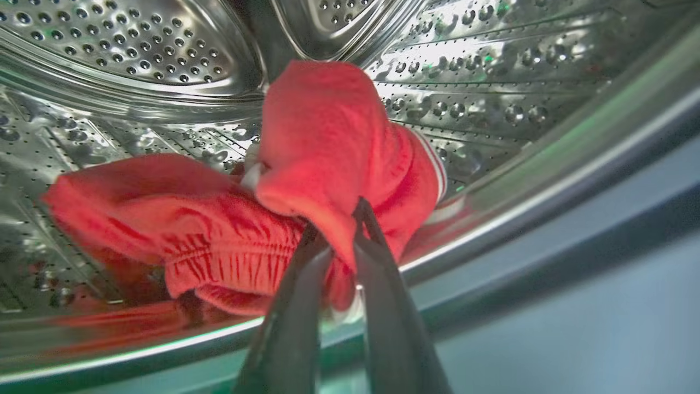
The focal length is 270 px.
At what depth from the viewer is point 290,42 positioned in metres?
0.321

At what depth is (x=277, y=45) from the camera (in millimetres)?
318

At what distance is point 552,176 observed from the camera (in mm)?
123

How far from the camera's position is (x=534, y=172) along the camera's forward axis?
13.2 centimetres

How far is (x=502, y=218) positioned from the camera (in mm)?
128
